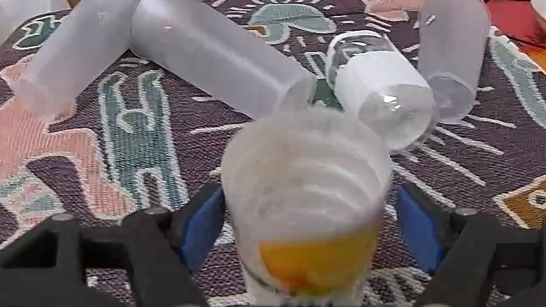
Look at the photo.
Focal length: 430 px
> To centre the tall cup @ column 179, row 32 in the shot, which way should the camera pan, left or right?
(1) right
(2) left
(2)
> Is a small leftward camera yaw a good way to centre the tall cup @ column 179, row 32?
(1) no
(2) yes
(2)
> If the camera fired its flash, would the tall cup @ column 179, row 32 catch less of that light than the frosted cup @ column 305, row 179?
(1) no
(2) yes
(2)
